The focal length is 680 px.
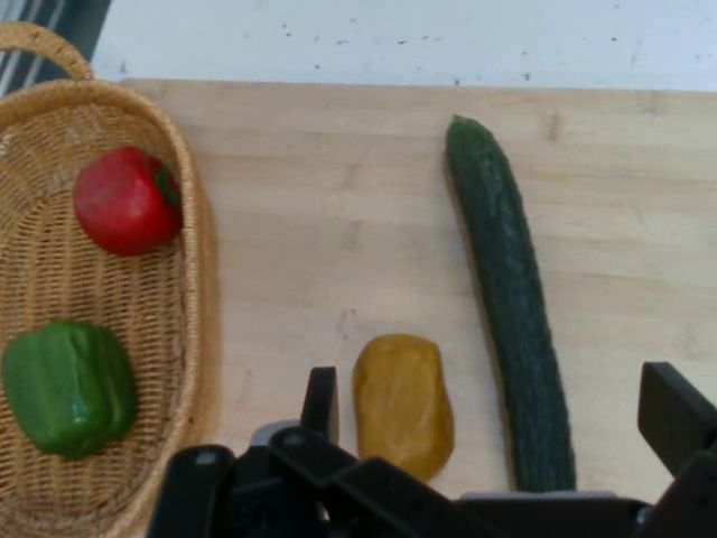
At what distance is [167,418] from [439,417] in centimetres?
19.5

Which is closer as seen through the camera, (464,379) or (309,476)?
(309,476)

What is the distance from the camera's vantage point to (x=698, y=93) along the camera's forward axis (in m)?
0.479

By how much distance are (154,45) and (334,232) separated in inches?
11.39

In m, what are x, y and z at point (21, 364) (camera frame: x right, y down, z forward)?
(-0.217, 0.062, 0.441)

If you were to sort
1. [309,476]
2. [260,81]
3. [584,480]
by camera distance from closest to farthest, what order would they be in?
[309,476] < [584,480] < [260,81]

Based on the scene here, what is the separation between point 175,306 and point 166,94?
210 millimetres

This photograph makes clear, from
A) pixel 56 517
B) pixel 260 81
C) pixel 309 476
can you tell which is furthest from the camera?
pixel 260 81

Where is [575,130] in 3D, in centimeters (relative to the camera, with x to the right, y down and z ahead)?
(15.5, -9.9, 48.9)

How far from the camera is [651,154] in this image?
0.469 m

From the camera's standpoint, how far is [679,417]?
0.149 m

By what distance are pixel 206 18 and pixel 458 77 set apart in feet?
0.839

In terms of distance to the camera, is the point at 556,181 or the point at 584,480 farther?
the point at 556,181

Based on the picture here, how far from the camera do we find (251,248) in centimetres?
52.0

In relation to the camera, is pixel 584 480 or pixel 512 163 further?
pixel 512 163

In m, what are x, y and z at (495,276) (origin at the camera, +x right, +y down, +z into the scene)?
(0.085, 0.005, 0.424)

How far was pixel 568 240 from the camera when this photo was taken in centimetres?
45.9

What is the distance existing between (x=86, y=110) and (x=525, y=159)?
1.133 feet

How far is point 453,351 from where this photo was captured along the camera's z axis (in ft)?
1.480

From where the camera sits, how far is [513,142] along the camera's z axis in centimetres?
49.8

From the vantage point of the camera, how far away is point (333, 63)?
58.7 cm

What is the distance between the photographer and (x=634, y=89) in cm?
50.4

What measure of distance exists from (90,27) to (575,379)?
0.570 meters
